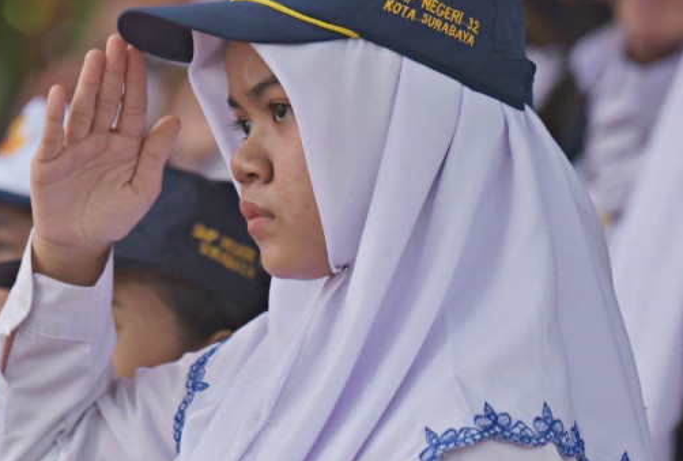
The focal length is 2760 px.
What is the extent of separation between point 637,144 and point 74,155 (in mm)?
4024

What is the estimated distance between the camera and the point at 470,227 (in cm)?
363

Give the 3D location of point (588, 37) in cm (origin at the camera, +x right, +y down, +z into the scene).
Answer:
(81, -64, 913)

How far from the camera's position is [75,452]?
4323mm

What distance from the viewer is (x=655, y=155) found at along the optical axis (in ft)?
23.9

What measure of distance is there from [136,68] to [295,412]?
752mm

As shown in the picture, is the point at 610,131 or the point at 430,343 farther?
the point at 610,131

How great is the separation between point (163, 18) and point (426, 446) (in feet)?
2.86

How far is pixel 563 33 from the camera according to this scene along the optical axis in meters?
9.29

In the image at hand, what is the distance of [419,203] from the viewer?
366cm

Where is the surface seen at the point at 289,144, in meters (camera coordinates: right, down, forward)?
(-0.07, -0.12, 3.85)

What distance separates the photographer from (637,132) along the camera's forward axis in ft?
26.4

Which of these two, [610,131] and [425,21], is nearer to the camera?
[425,21]

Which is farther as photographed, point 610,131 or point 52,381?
point 610,131

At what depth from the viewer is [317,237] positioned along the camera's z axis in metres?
3.87

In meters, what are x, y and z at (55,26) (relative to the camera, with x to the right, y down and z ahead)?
(-1.53, -1.09, 14.75)

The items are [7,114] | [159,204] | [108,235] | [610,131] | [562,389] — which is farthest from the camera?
[7,114]

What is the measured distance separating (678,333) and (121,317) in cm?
163

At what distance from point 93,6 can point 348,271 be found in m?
10.8

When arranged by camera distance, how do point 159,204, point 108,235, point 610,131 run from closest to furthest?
point 108,235
point 159,204
point 610,131

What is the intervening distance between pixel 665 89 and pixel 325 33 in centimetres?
445

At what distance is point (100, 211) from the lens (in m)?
4.22

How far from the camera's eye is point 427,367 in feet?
11.7
